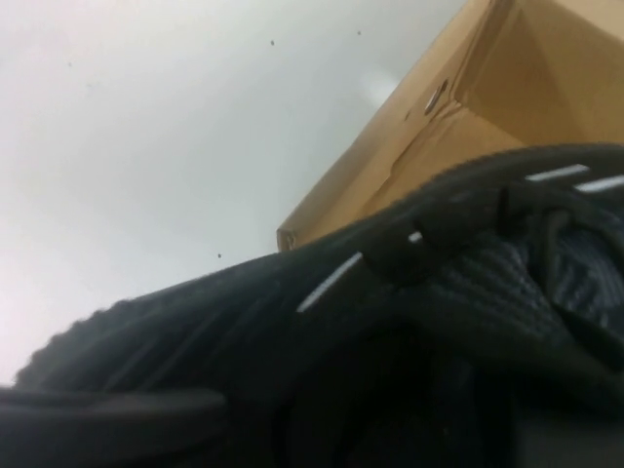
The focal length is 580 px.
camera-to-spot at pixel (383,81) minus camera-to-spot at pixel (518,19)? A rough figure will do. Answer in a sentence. The range offset of the spot at pixel (383,81) beyond the spot at pixel (518,19) is 12 cm.
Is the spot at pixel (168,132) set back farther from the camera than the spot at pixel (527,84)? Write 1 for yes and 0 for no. 1
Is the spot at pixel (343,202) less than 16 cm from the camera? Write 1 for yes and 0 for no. 0
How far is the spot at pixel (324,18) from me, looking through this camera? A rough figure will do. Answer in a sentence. The spot at pixel (324,18) lies at roughly 50 cm from the camera.
